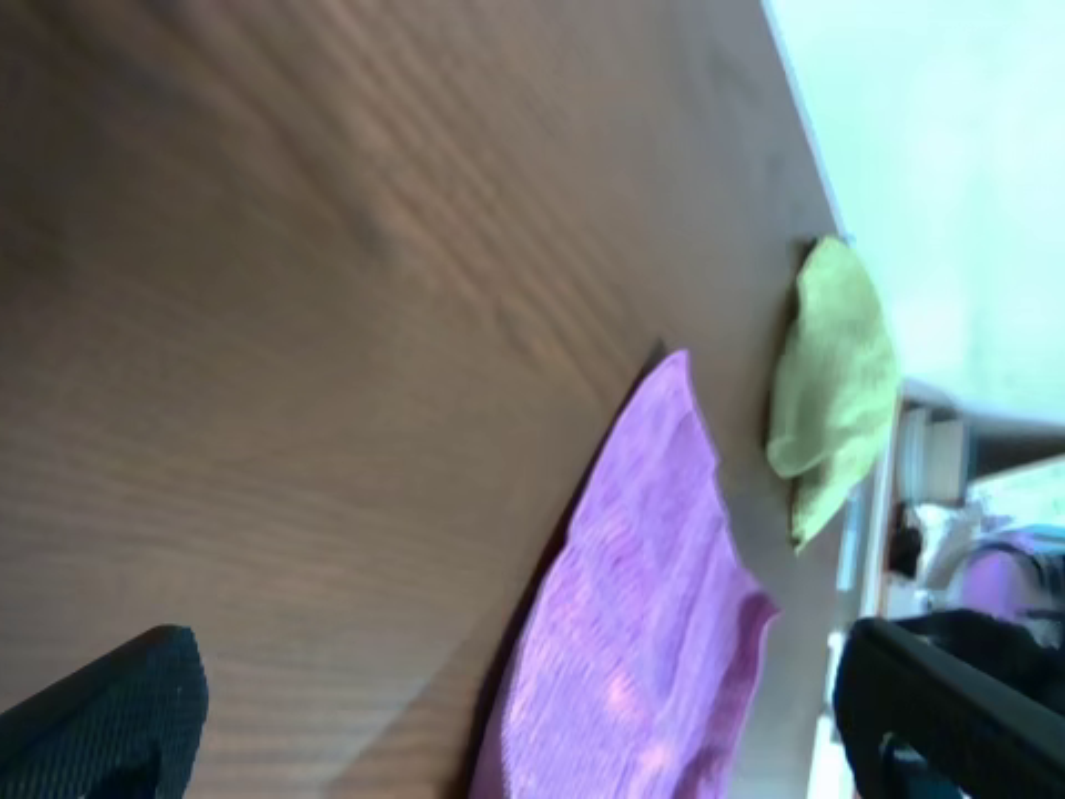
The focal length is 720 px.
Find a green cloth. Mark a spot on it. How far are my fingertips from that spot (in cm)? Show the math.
Where the fingertips would meet: pixel (499, 656), depth ≈ 9.5 cm
Green cloth: pixel (839, 369), depth ≈ 64.0 cm
Ahead = object depth − fingertip depth = 64.0 − 9.5 = 54.5 cm
Right of the fingertips ≈ 29.7 cm
Down from the fingertips ≈ -6.2 cm
Straight-line distance = √(ahead² + right² + down²) = √(54.5² + 29.7² + (-6.2)²) = 62.4 cm
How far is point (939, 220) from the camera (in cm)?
78.4
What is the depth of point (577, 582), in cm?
33.3
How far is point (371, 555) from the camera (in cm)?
23.6
